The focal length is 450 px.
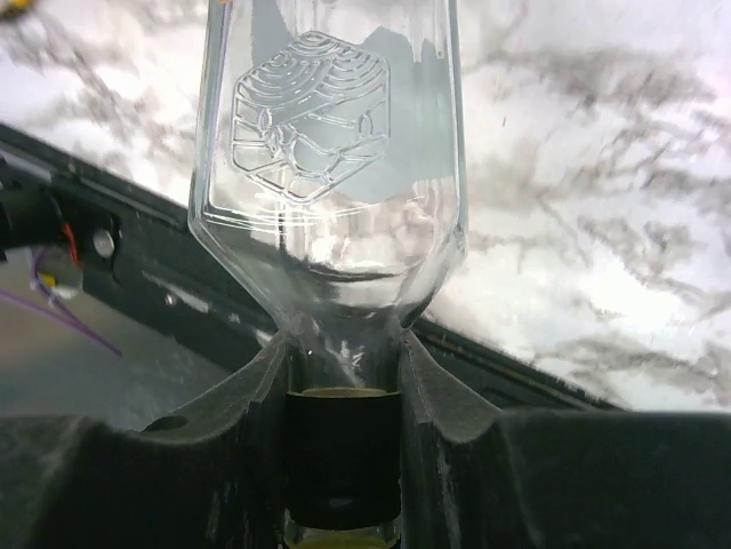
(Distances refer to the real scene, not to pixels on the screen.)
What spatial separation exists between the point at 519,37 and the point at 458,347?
0.228m

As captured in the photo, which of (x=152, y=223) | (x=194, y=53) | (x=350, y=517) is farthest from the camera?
(x=152, y=223)

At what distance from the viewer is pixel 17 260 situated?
0.565 m

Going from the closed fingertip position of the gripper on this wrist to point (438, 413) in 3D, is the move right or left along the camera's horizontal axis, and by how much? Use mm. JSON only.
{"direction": "right", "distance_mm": 18}

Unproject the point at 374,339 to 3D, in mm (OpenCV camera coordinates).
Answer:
(1, 17, 125)

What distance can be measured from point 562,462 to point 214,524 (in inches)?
2.01

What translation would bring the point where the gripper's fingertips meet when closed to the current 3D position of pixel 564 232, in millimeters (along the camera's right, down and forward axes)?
(143, -51, 163)

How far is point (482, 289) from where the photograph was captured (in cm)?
34.6

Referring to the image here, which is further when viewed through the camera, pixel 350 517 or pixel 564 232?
pixel 564 232

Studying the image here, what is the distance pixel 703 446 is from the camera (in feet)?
0.105

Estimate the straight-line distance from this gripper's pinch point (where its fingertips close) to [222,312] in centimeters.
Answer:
33.6

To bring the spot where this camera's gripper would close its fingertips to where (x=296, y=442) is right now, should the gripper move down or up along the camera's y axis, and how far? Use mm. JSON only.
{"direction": "down", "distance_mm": 21}

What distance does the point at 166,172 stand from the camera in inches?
17.23

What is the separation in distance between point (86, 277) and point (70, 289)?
0.127 feet

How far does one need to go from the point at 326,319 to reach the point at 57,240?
1.698 ft

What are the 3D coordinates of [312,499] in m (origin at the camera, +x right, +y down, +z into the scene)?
(-0.014, 0.053, 0.107)

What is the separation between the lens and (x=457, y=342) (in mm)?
364

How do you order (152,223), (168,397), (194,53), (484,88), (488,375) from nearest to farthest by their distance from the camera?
(484,88) < (488,375) < (194,53) < (152,223) < (168,397)

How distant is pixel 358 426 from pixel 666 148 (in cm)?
27.9

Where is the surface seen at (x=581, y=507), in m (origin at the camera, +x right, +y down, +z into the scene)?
(0.015, 0.016, 0.031)

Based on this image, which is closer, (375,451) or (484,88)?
(375,451)

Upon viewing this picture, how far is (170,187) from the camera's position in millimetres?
440

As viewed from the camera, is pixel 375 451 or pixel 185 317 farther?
pixel 185 317

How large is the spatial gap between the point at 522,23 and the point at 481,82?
1.69 inches

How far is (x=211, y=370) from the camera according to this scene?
47.9cm

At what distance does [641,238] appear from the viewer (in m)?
0.295

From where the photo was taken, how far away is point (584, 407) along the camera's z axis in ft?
1.107
